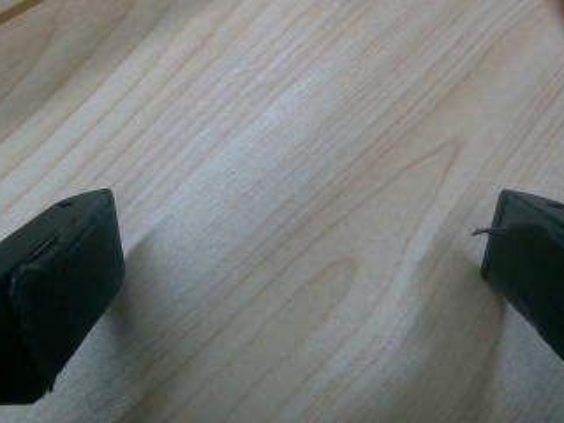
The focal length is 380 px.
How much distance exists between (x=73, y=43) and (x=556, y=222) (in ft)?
0.471

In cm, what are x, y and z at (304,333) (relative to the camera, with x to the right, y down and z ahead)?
(0.5, 2.9, 9.1)

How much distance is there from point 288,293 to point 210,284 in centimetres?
1.9

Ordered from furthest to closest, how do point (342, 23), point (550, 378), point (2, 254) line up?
point (342, 23) → point (550, 378) → point (2, 254)

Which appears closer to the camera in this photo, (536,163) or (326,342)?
(326,342)

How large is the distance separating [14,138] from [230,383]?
93 millimetres

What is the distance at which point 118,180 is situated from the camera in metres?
0.105

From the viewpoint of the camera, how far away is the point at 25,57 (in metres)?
0.122

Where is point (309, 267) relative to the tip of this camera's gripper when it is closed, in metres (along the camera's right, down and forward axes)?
(0.000, 0.012, -0.015)

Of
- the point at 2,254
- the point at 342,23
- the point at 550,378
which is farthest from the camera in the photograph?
the point at 342,23

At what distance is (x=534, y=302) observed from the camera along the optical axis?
7.5 cm

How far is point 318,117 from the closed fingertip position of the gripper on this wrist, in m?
0.031

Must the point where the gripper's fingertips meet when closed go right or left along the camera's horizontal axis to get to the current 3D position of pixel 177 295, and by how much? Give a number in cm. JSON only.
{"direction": "left", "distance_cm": 3.3}

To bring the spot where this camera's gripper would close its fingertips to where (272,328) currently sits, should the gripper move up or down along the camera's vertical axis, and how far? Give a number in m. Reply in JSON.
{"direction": "down", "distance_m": 0.026}

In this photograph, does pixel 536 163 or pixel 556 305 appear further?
pixel 536 163

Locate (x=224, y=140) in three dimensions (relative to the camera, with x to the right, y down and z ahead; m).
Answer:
(-0.017, -0.021, 0.111)

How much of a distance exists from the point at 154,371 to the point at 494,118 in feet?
0.384

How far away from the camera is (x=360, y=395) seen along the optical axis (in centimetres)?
8.6

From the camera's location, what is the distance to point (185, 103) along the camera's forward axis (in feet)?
0.381

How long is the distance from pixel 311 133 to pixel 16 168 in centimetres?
8.5

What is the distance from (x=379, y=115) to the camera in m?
0.116

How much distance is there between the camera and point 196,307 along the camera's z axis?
0.092 m

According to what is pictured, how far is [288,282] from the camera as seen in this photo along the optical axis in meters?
0.095

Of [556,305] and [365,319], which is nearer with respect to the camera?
[556,305]

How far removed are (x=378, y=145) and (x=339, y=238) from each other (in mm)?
31

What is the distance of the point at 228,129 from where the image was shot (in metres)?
0.113

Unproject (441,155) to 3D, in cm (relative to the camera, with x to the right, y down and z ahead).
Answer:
(4.6, -1.6, 11.1)
